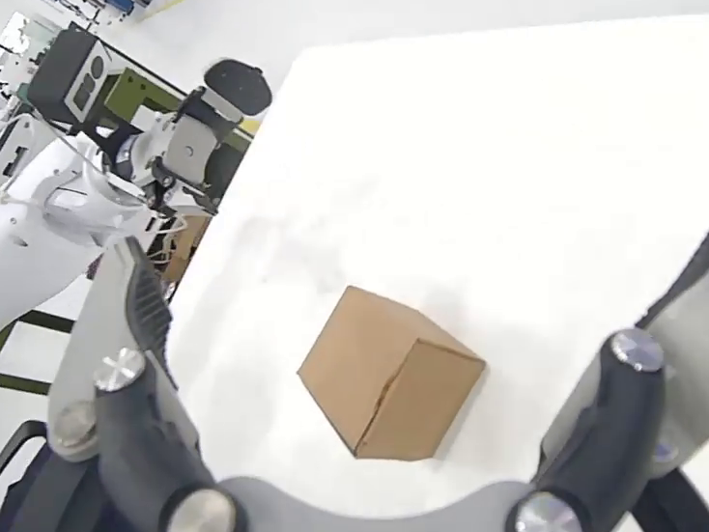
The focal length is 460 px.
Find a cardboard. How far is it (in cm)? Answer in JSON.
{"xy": [390, 378], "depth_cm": 28.4}
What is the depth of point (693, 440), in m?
0.076
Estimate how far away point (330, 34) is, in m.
2.242
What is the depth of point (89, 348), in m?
0.087
